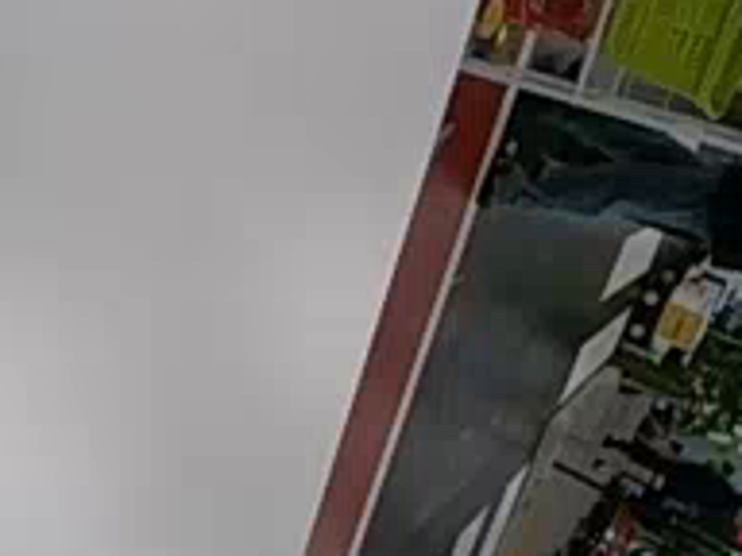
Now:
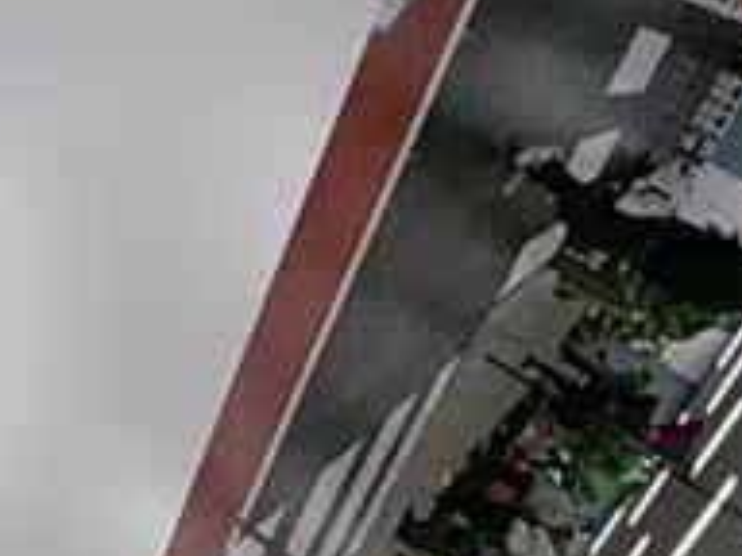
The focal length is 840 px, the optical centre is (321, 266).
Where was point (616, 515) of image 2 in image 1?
out of view
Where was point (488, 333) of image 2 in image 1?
[554, 440]
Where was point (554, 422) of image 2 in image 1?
[635, 523]
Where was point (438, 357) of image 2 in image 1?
[505, 469]
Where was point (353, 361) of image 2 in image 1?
[417, 484]
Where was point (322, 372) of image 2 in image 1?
[386, 500]
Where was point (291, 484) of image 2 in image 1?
out of view
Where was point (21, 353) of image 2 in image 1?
out of view
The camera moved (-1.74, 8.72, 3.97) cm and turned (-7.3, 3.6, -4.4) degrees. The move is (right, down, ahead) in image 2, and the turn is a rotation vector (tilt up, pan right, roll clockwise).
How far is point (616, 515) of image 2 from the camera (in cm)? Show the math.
Same point in image 1: out of view, so can't triangulate
Depth: about 988.5 cm
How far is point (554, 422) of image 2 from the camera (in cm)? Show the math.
Same point in image 1: (635, 523)
Lens distortion: small
Corrected for the turn = (635, 523) rotated by (7.3, -3.6, 4.4) degrees = (552, 426)
Parallax in y = 426 - 422 = 4 px, too small to triangulate
Depth: about 983.8 cm
